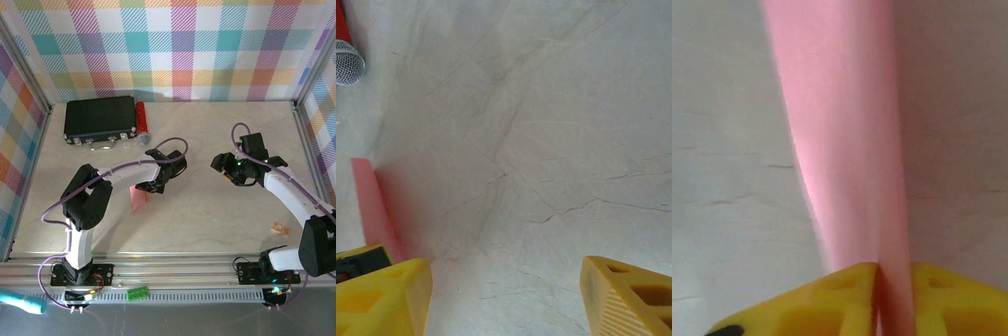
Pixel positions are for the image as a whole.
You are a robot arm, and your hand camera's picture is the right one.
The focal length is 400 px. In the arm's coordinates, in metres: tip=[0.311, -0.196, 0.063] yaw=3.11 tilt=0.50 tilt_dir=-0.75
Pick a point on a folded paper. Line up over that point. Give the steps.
Folded paper: at (839, 93)
Going straight down, the gripper lands at: (891, 283)
Offset right in the picture ≈ -0.039 m
Offset up in the picture ≈ 0.043 m
Picture right, in the arm's axes = (cos(yaw), sin(yaw)) = (cos(3.11), sin(3.11)) = (-1.000, 0.032)
Picture up, in the arm's axes = (-sin(yaw), cos(yaw)) = (-0.032, -1.000)
Move = offset right × picture right + offset up × picture up = -0.039 × (-1.000, 0.032) + 0.043 × (-0.032, -1.000) = (0.038, -0.044) m
Target = tip + move = (0.311, -0.196) + (0.038, -0.044) = (0.349, -0.240) m
Distance to move = √(0.038² + (-0.044)²) = 0.058 m
Lined up before the move (within 0.02 m)? 0.058 ≥ 0.02, so no
